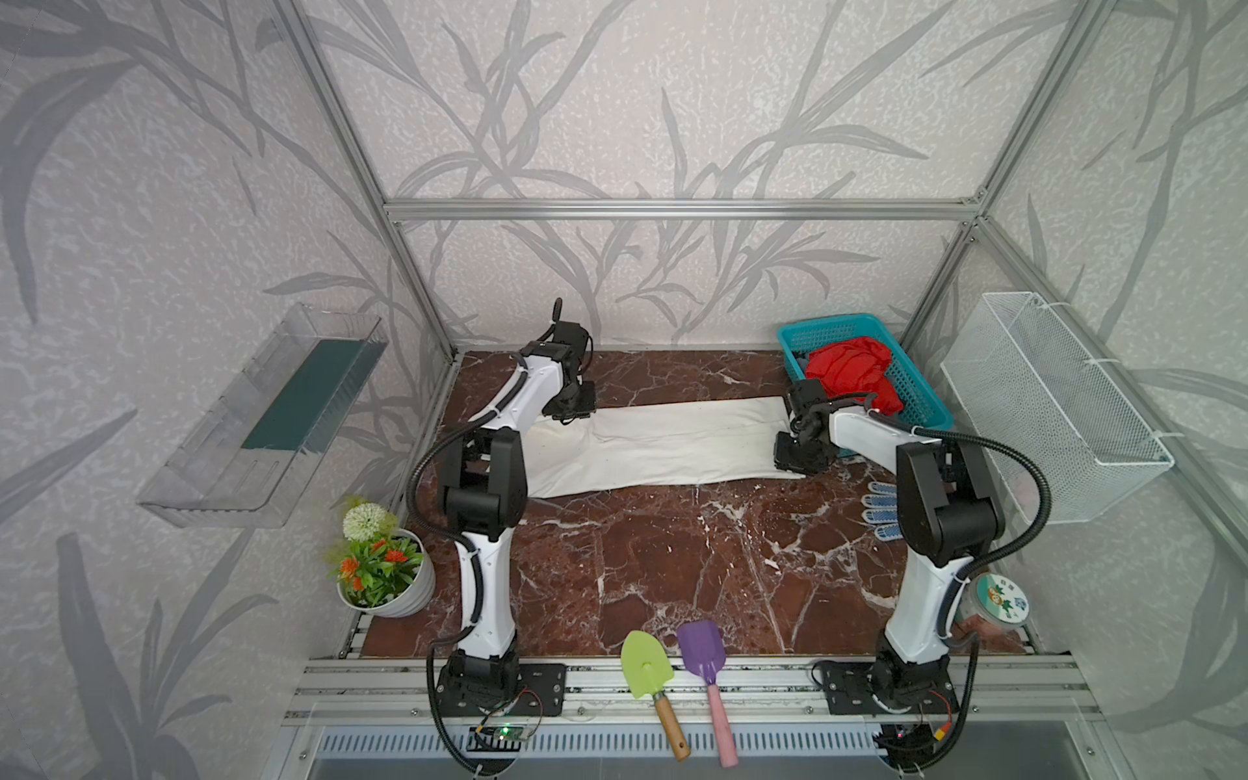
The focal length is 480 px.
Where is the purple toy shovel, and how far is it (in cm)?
(703, 646), 78.3 cm
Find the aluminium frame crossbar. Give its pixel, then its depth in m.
(396, 210), 0.958 m
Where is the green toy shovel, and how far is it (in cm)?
(646, 667), 75.9 cm
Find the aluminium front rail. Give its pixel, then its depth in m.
(330, 690), 0.765 m
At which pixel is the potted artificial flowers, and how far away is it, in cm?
(379, 568), 71.5 cm
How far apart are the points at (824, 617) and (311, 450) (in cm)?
83.1
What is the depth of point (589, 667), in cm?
78.4
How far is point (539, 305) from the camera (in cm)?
118.3
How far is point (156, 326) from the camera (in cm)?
54.8
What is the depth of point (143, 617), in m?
0.54
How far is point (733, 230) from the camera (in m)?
1.04
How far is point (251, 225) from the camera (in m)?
0.68
